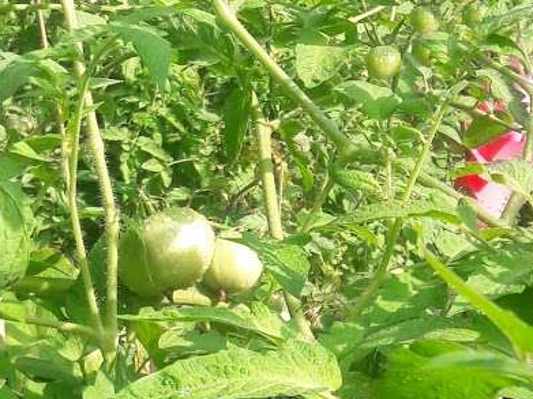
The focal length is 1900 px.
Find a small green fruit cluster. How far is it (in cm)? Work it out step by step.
Position in the image: (183, 256)
Edge pixels: (122, 247), (261, 267)
Apparent size = √((261 − 122)² + (267 − 247)²) = 140 px
Physical size ≈ 9.2 cm
Distance from the camera = focal length × physical size ÷ apparent size = 1900 × 9.2 ÷ 140 = 124.9 cm
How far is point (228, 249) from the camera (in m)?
1.241
